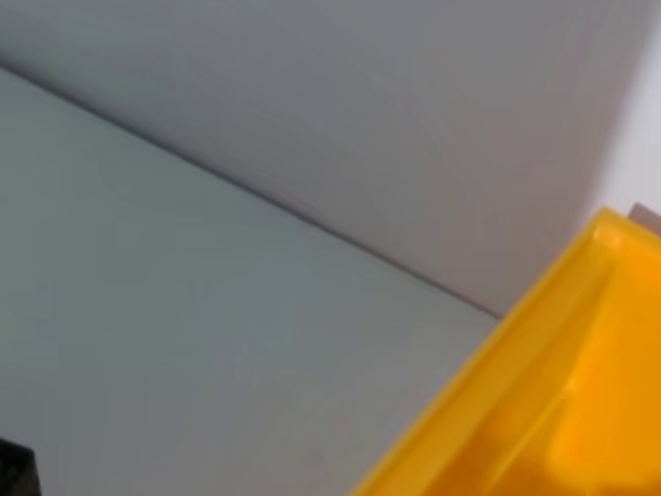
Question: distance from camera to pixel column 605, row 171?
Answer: About 344 millimeters.

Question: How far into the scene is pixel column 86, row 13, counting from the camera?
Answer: About 438 millimeters.

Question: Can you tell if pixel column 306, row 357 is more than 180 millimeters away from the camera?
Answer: Yes.

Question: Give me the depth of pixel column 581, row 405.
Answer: About 326 millimeters.

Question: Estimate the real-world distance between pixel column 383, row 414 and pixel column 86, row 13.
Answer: About 193 millimeters.

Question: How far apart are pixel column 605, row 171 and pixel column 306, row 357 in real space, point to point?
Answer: About 124 millimeters.

